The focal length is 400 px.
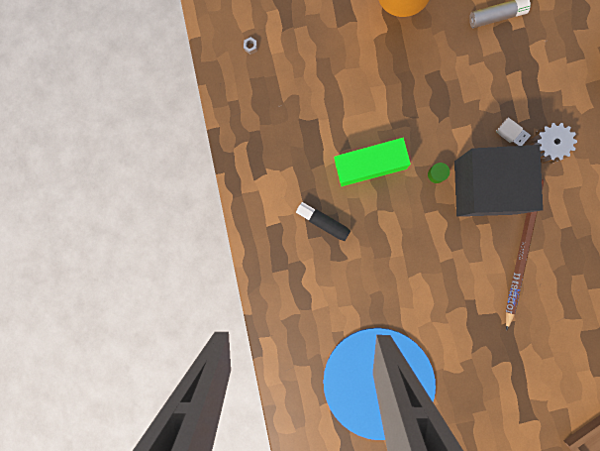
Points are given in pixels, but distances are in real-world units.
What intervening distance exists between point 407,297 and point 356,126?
0.567 feet

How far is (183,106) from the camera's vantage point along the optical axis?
1.165 meters

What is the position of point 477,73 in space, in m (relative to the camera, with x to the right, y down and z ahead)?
(0.170, -0.144, 0.382)

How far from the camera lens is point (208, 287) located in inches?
44.72

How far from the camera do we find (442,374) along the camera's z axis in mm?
374

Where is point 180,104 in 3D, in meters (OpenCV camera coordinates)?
(-0.344, -0.348, 1.166)

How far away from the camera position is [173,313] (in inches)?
45.05

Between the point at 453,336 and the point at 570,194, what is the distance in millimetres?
170

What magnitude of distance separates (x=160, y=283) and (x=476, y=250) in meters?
0.972

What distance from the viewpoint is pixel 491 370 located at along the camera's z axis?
0.370m

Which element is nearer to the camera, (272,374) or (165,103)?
(272,374)

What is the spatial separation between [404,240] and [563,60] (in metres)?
0.223

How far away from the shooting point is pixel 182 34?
1.174 meters

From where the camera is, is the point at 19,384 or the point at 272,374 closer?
the point at 272,374

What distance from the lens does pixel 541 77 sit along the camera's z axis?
0.375 m

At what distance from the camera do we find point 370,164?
36.4 cm
